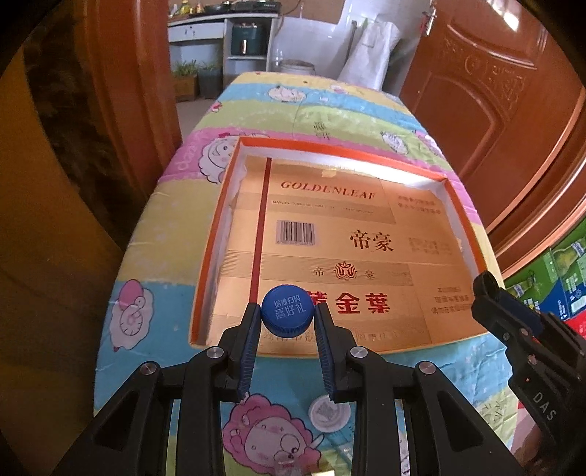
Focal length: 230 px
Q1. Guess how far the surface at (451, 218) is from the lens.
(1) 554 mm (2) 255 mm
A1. 2

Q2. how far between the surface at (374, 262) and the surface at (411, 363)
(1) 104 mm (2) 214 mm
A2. 1

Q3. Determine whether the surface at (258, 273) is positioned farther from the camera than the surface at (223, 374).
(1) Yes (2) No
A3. 1

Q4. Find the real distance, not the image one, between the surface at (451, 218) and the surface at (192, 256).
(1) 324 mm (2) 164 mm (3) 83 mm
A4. 1

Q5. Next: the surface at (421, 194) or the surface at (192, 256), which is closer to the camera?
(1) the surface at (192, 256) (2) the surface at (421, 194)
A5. 1

